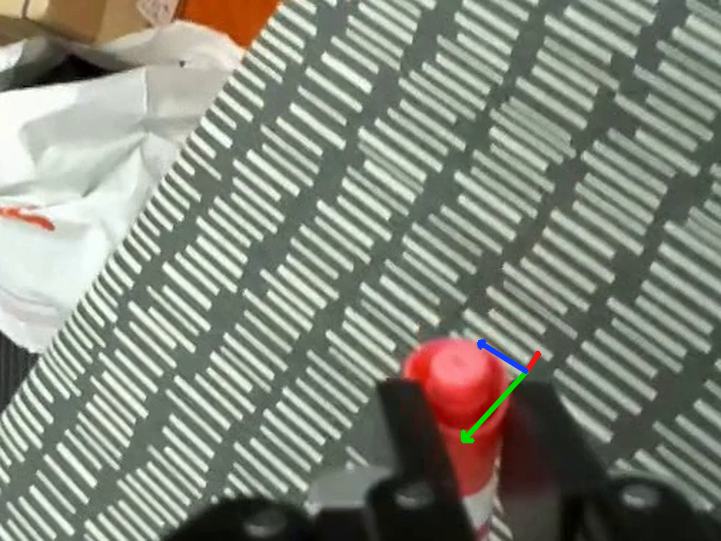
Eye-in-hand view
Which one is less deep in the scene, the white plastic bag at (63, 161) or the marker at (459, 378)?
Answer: Should be the marker.
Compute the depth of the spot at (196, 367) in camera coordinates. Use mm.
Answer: Maybe 381 millimetres.
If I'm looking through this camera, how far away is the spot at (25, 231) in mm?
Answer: It's 886 millimetres away.
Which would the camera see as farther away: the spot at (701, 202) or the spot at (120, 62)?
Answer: Farther: the spot at (120, 62)
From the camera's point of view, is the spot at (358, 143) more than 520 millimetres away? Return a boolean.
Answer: False
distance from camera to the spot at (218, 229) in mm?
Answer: Somewhere near 385 millimetres.
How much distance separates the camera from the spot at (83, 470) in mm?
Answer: Its depth is about 393 millimetres.
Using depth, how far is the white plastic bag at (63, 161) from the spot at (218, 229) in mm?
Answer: They're about 494 millimetres apart.
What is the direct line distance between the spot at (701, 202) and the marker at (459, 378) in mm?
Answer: I get 191 millimetres.
